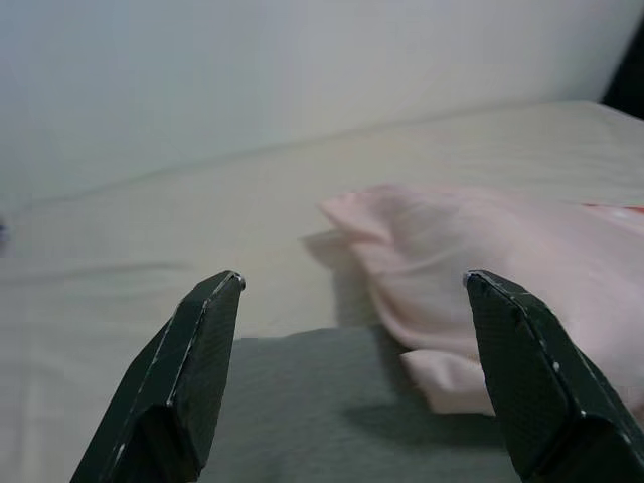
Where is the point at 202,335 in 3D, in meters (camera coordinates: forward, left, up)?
(0.080, 0.024, -0.019)

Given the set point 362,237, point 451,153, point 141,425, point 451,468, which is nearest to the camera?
point 141,425

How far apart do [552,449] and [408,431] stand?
25.1 centimetres

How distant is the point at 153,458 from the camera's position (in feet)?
0.22

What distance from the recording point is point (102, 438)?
0.06 meters

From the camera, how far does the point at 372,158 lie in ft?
2.78

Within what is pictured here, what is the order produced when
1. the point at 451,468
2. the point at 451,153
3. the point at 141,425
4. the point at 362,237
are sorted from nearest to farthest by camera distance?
the point at 141,425 → the point at 451,468 → the point at 362,237 → the point at 451,153

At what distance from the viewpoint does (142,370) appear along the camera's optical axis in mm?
72

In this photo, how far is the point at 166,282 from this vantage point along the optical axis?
595 millimetres

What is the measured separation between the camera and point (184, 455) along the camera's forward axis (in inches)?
2.88

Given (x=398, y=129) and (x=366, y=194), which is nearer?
(x=366, y=194)

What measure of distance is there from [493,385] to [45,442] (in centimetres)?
52.7

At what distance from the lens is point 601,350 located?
0.702ft

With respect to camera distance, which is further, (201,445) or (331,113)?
(331,113)

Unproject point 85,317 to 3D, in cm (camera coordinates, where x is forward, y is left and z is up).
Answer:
(56.1, 33.0, -10.9)

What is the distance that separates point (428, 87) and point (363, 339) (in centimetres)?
73.5

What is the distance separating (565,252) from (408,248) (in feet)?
0.51

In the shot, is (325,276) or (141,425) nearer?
(141,425)

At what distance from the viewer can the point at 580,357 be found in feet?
0.24

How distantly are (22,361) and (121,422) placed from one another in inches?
23.29

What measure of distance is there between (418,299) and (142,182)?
0.63 meters

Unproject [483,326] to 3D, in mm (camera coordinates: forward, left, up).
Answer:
(103, -39, -22)

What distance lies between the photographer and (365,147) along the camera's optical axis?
0.88 metres
